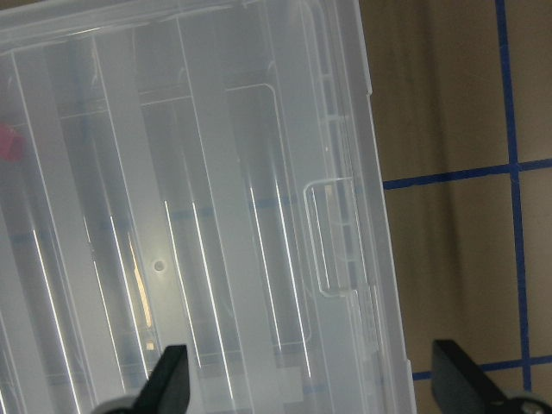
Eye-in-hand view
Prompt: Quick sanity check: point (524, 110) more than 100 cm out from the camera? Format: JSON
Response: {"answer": false}

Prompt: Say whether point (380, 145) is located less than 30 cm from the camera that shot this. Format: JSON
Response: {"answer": false}

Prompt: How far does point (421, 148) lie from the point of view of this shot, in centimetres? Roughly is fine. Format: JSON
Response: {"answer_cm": 46}

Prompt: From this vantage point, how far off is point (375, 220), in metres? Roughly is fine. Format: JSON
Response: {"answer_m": 0.29}

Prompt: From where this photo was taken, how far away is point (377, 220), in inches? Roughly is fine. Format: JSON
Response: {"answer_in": 11}

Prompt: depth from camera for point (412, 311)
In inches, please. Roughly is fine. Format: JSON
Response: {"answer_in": 19}

